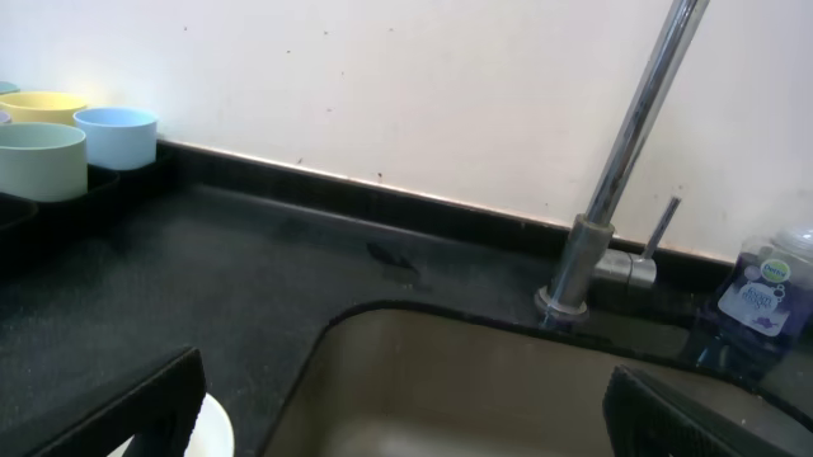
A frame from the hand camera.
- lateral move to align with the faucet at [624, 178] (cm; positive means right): 18.2
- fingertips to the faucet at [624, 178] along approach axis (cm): 26.7
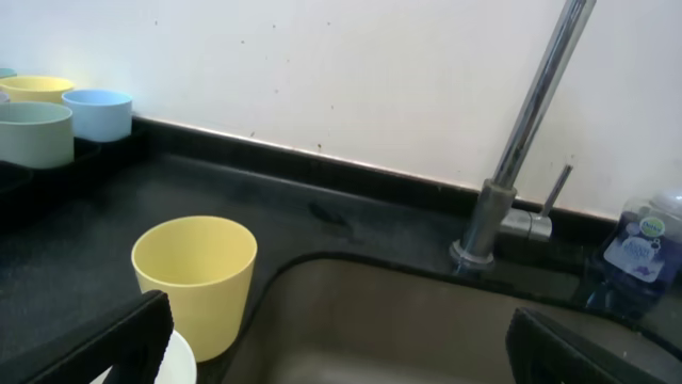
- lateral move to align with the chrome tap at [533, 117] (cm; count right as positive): 18.1
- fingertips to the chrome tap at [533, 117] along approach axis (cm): 26.3
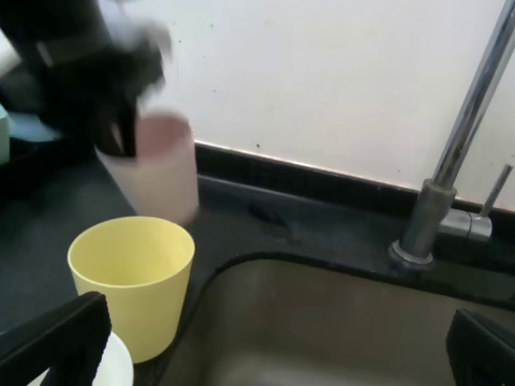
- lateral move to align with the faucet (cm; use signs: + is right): 17.6
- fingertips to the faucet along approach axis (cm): 26.7
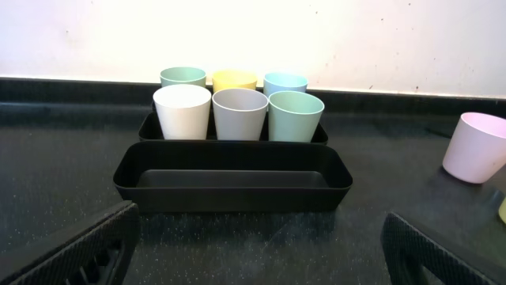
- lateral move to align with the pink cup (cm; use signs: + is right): 30.3
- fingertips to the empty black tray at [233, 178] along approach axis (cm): 21.4
